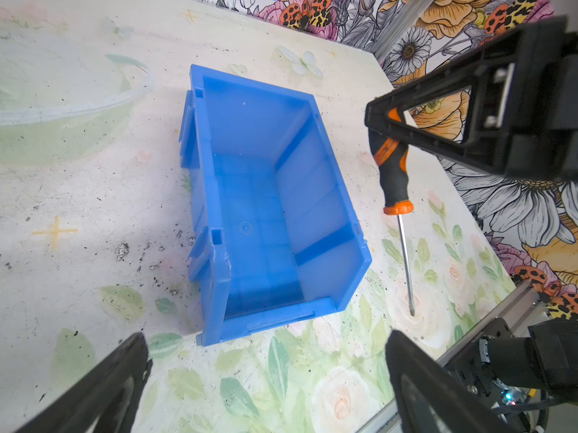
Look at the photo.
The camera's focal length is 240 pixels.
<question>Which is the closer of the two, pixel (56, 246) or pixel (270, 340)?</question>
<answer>That would be pixel (56, 246).</answer>
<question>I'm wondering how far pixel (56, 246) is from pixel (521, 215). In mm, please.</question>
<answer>Approximately 844 mm.</answer>
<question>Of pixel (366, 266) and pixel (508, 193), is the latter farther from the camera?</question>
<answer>Yes</answer>
